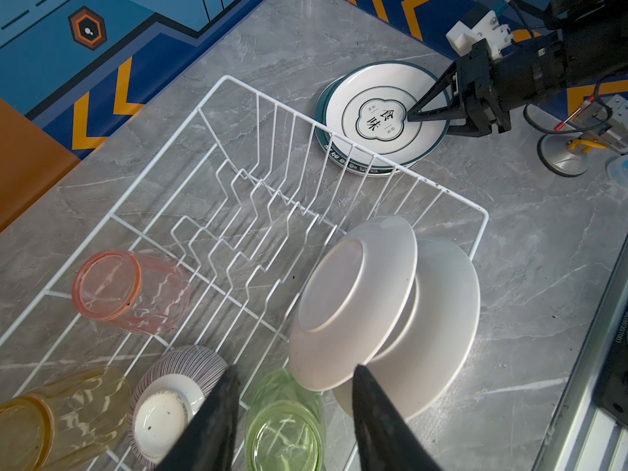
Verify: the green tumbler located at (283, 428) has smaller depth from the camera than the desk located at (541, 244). yes
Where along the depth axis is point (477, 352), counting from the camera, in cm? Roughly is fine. 35 cm
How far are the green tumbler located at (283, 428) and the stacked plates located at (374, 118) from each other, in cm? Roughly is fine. 40 cm
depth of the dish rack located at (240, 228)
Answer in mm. 375 mm
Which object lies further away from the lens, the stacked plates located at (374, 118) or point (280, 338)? the stacked plates located at (374, 118)
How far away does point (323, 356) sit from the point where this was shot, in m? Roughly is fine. 0.22 m
